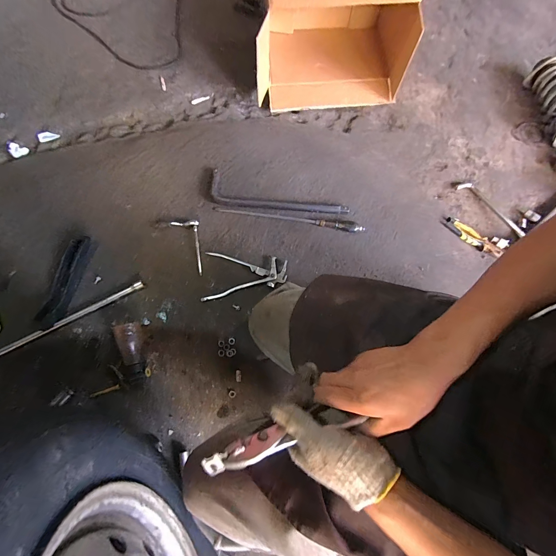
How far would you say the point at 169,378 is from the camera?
0.746m

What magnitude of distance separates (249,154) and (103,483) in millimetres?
937

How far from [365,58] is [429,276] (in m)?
1.050

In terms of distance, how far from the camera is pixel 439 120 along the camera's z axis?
1.149 meters

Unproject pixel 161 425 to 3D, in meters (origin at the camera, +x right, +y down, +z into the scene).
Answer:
(-0.289, 0.364, 0.702)

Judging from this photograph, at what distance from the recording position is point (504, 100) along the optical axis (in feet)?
3.808

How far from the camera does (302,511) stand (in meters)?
0.366

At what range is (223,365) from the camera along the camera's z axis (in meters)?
0.756

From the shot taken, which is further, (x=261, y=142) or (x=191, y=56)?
(x=191, y=56)

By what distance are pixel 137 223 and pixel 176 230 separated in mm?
139

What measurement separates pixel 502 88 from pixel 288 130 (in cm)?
83.2

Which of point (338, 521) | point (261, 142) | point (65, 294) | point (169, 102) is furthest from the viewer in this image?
point (169, 102)

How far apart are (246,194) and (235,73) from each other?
29.02 inches

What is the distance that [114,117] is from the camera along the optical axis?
114.0 centimetres

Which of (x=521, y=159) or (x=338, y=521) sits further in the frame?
(x=521, y=159)

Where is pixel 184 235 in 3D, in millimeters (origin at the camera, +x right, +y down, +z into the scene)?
(-279, -125, 866)

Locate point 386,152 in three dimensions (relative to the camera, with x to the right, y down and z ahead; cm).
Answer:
(38.8, -44.9, 108.7)

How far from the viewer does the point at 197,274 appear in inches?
32.69

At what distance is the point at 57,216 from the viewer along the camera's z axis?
0.922 m

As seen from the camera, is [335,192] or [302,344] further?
[335,192]

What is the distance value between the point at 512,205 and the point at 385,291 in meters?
0.770

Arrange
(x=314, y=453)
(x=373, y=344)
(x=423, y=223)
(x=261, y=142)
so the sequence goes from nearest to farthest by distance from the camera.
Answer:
(x=314, y=453), (x=373, y=344), (x=423, y=223), (x=261, y=142)

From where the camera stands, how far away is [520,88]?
117.3 centimetres
